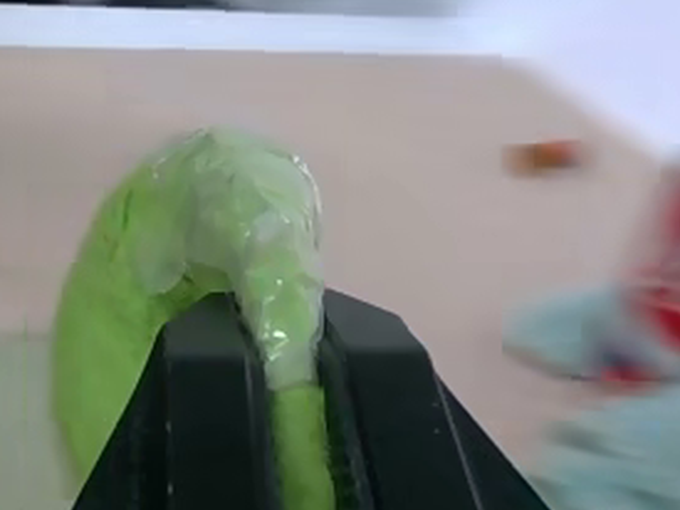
A string stretched from pixel (527, 375) to pixel (159, 407) would measure 17.8 inches.
Between pixel (90, 325) and pixel (498, 466), the lens is nearest to pixel (498, 466).
Between pixel (243, 154) and pixel (159, 407), the more distant from the lens is pixel (243, 154).
